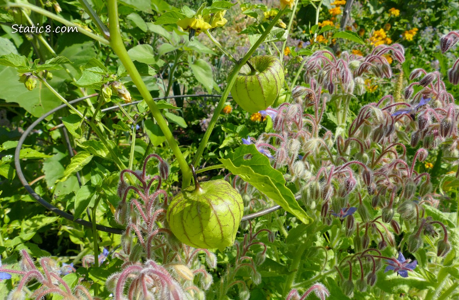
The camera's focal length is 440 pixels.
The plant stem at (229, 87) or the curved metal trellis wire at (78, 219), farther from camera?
The curved metal trellis wire.
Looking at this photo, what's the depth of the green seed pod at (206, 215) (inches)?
11.2 in.
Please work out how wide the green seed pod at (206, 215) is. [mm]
51 mm.
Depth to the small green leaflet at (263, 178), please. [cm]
25.2 cm.
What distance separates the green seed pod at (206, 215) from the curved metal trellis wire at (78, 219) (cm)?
16.0 cm.
